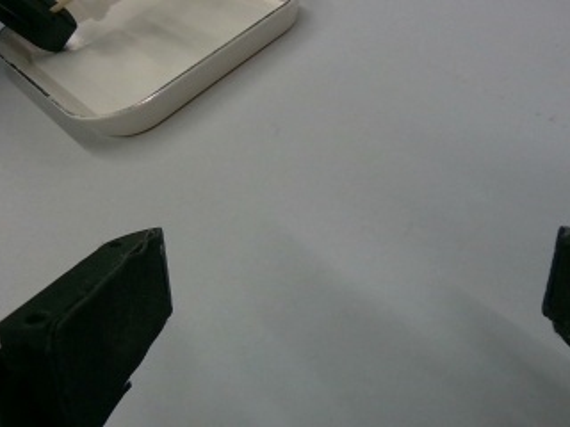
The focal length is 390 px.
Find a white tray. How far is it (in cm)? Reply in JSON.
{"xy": [143, 57], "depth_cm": 22.6}
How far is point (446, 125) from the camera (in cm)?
16.5
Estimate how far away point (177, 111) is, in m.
0.194
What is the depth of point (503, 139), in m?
0.157
